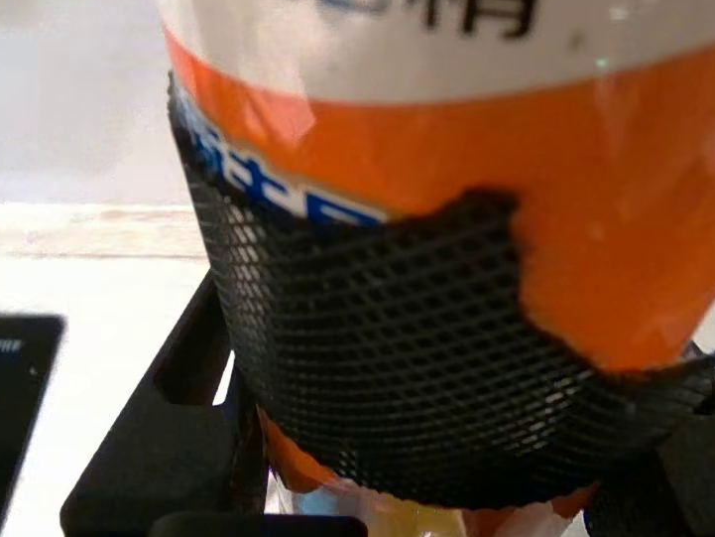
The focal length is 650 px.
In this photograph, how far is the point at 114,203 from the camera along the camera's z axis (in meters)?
0.47

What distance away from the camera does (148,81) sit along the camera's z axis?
0.38 m

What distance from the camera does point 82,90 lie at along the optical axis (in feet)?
1.26

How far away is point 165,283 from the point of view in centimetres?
48.9

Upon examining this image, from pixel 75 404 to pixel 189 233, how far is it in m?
0.15

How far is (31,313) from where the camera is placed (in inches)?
18.97

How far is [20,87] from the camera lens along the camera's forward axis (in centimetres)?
38.2

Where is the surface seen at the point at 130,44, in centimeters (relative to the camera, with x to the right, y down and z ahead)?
(-12.8, -12.6, 35.6)

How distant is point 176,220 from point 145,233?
0.089 feet

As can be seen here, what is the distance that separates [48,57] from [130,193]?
121mm

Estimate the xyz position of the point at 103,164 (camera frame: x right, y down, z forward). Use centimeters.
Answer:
(-17.4, -7.2, 43.7)

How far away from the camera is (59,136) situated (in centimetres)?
41.4

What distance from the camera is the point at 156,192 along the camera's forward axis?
46.7 cm

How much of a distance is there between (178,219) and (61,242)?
9.6 cm

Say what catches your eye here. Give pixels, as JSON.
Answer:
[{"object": "dish-soap bottle", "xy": [513, 127]}]
